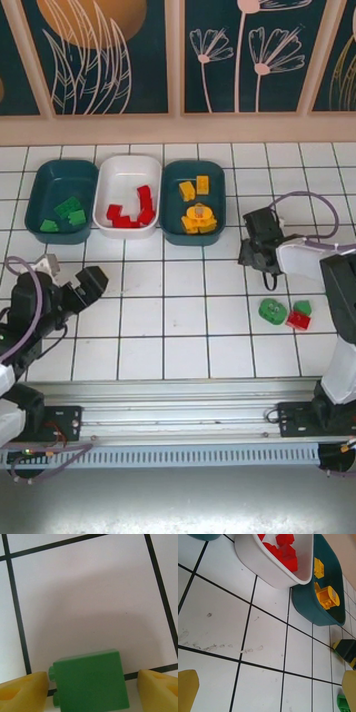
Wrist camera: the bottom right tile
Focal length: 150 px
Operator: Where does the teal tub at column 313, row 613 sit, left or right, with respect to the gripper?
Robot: right
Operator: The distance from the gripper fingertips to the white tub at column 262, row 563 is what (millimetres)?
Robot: 204
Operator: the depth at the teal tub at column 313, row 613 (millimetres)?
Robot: 332
